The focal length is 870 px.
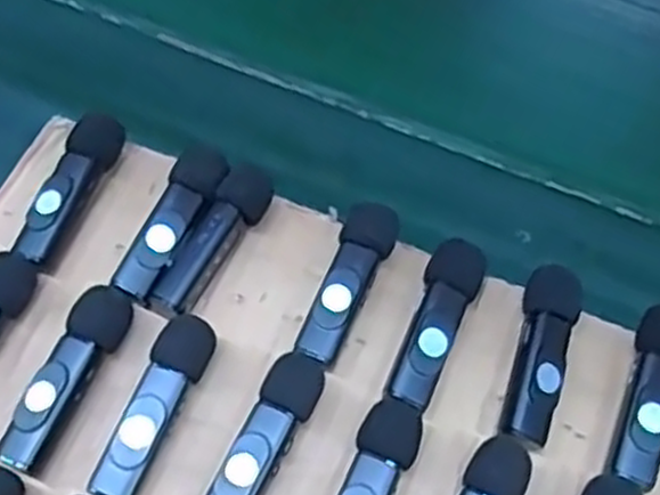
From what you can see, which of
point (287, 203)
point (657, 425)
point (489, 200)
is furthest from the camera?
point (489, 200)

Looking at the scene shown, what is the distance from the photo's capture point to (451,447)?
294mm

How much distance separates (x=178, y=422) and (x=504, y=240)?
152 mm

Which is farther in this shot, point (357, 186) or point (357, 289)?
point (357, 186)

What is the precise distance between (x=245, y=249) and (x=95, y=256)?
0.182 feet

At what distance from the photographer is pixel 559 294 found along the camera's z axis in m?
0.308

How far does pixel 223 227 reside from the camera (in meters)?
0.311

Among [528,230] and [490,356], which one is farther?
[528,230]

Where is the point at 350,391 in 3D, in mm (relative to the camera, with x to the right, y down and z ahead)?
(7, 50, 302)

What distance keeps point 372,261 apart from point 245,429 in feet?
0.246

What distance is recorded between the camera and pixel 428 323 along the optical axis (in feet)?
0.976

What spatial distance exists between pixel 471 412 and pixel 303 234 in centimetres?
9.0

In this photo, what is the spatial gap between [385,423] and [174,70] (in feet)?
0.646

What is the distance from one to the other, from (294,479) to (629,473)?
0.109 metres

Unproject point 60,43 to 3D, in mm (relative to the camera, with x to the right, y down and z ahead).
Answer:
(-123, -93, 398)

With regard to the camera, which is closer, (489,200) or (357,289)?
(357,289)

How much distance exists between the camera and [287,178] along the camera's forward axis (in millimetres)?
351

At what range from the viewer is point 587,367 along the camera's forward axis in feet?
1.017

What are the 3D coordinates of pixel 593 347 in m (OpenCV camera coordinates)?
(0.095, 0.036, 0.313)

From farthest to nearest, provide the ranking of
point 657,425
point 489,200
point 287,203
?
point 489,200, point 287,203, point 657,425

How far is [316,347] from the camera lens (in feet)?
0.972

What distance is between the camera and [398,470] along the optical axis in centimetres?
27.7

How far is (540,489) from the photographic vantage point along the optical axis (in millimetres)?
291
